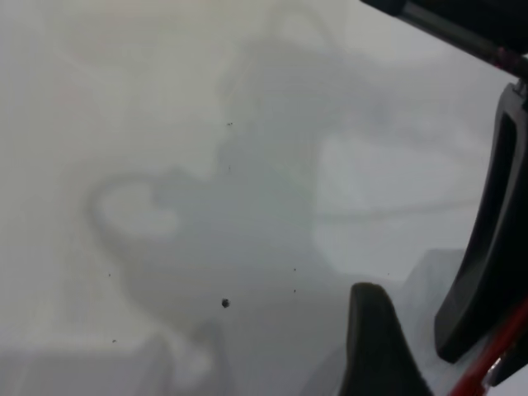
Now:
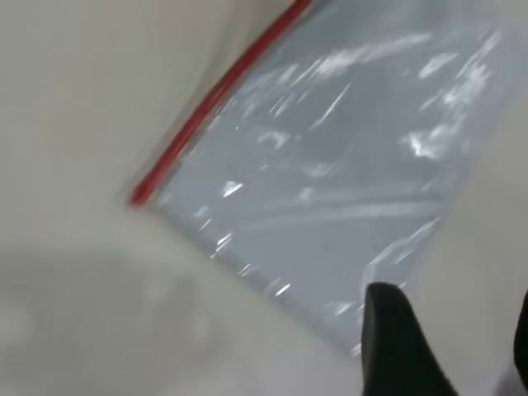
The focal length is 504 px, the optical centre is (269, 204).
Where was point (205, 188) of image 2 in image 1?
out of view
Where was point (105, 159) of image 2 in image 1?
out of view
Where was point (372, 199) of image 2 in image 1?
out of view
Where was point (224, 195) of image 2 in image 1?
out of view
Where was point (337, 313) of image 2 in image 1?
out of view
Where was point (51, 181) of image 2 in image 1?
out of view
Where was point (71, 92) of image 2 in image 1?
out of view
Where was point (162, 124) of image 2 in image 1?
out of view
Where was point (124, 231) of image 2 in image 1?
out of view
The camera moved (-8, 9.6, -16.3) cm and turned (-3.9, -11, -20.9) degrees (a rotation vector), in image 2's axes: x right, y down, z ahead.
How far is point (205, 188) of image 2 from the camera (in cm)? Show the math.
In image 1: out of view, so can't triangulate
Depth by eye ≈ 38.7 cm
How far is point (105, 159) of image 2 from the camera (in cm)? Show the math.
In image 1: out of view, so can't triangulate
Depth by eye ≈ 36.6 cm
